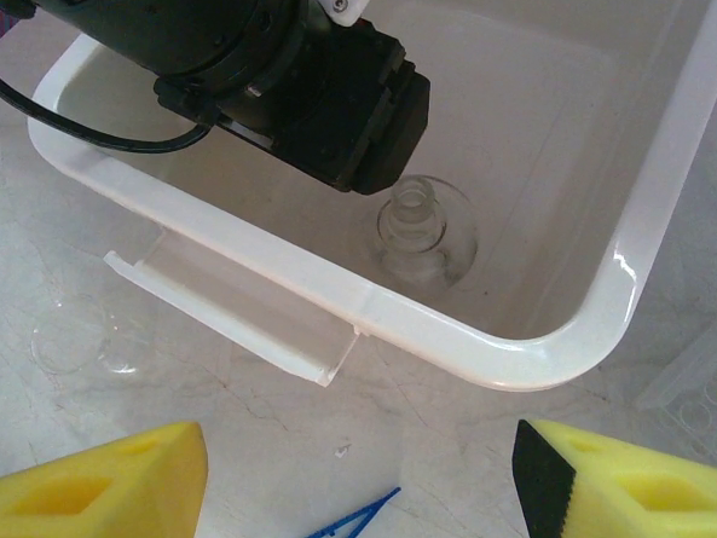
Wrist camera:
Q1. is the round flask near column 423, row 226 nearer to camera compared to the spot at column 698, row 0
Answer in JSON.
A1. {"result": false}

